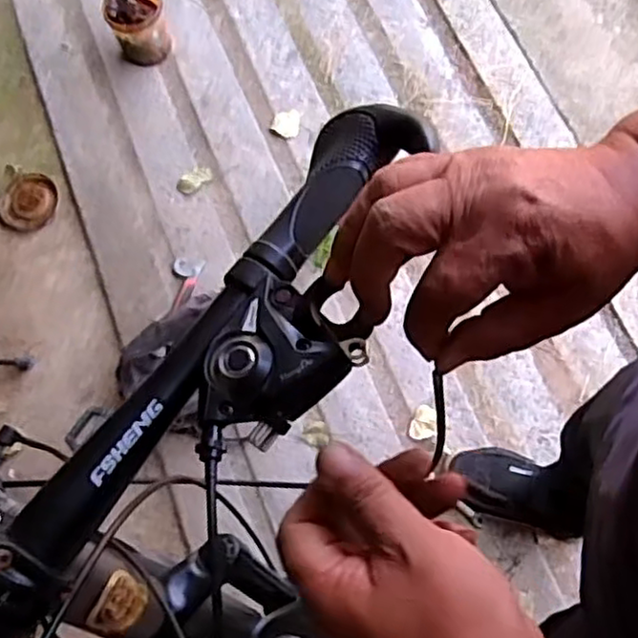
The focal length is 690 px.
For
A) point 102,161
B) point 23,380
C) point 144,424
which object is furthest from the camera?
point 102,161

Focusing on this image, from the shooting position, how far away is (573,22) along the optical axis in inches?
59.30

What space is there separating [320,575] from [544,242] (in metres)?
0.16

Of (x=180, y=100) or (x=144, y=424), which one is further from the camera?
(x=180, y=100)

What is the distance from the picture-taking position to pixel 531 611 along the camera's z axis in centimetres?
113.7

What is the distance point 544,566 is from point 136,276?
0.92m

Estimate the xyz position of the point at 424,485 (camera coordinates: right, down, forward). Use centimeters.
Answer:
(4.9, 7.8, 31.9)

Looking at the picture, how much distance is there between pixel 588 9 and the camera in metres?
1.53

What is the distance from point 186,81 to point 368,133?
48.86 inches

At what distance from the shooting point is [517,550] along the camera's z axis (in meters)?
1.16

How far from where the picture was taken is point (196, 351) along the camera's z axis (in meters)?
0.34

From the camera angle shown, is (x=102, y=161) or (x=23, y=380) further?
(x=102, y=161)

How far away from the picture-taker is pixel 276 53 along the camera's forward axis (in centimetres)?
149.8

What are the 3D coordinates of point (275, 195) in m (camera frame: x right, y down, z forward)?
(-0.085, -0.244, 1.380)

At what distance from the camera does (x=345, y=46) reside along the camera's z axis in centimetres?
145.7

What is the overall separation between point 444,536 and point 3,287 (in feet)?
4.19

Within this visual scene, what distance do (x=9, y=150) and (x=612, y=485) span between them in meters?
1.42

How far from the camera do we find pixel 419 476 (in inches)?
12.53

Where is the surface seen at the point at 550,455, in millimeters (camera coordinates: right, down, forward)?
(414, 243, 1210)

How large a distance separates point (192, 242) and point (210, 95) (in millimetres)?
348

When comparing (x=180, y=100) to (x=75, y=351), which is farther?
(x=180, y=100)

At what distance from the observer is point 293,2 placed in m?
1.52

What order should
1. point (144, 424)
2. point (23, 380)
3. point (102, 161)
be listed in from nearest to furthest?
point (144, 424), point (23, 380), point (102, 161)
